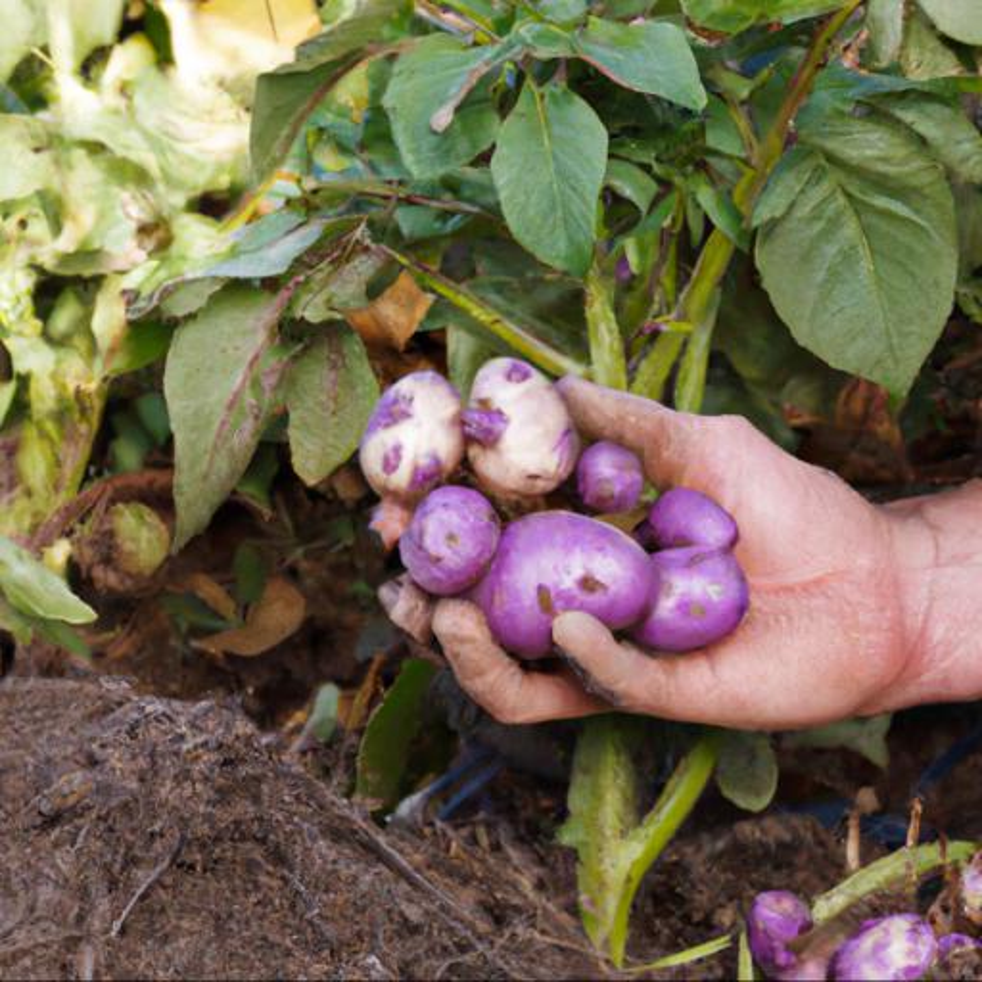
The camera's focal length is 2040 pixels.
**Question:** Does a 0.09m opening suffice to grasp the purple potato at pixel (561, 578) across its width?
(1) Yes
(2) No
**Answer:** (1) Yes

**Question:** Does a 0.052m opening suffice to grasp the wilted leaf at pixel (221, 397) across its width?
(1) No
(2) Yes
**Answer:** (2) Yes

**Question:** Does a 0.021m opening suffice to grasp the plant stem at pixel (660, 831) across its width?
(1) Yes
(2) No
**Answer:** (1) Yes

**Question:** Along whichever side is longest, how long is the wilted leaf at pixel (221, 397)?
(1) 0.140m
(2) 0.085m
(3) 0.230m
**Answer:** (2) 0.085m

